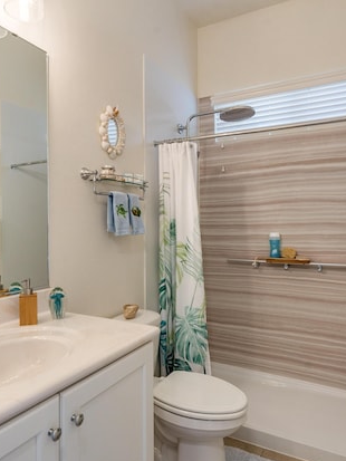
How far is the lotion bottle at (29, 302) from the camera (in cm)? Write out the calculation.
Opposite edges: (27, 278), (28, 325)
Actual size ≈ 18.8 cm
Size in the image = √((28 - 27)² + (325 - 278)²) = 47 px
Focal length ≈ 320 px
Depth = focal length · actual size / size in the image = 320 · 18.8 / 47 = 128.0 cm
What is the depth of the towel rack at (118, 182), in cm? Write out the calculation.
Opposite edges: (80, 178), (148, 185)
Actual size ≈ 36.1 cm
Size in the image = √((148 - 80)² + (185 - 178)²) = 68 px
Depth = focal length · actual size / size in the image = 320 · 36.1 / 68 = 169.9 cm
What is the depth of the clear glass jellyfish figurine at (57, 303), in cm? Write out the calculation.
Opposite edges: (57, 286), (57, 319)
Actual size ≈ 14.0 cm
Size in the image = 319 - 286 = 33 px
Depth = focal length · actual size / size in the image = 320 · 14.0 / 33 = 135.8 cm
